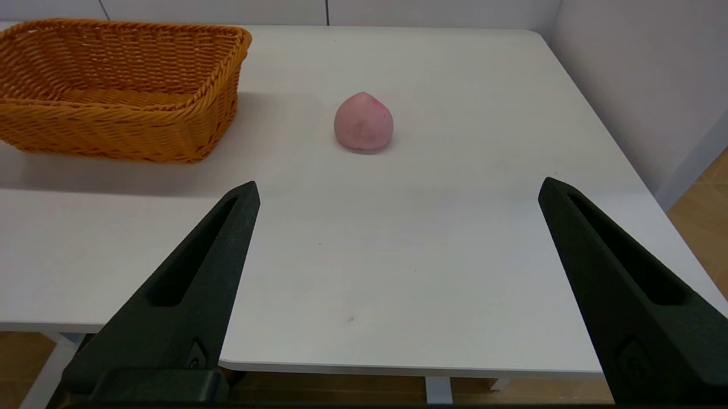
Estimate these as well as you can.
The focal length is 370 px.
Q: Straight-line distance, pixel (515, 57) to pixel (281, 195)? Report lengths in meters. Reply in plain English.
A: Pixel (281, 195) lies at a distance from pixel (515, 57) of about 0.418 meters.
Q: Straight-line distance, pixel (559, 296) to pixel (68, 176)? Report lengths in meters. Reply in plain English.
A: Pixel (68, 176) lies at a distance from pixel (559, 296) of about 0.466 meters.
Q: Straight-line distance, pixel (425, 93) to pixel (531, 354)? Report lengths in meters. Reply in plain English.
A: Pixel (531, 354) lies at a distance from pixel (425, 93) of about 0.340 meters.
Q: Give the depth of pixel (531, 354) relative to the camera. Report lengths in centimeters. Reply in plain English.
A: From the lens, pixel (531, 354) is about 24.0 centimeters away.
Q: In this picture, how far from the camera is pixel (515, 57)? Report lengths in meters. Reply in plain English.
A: Pixel (515, 57) has a depth from the camera of 0.543 meters.
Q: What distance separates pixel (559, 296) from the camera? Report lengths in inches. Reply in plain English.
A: The camera is separated from pixel (559, 296) by 10.6 inches.
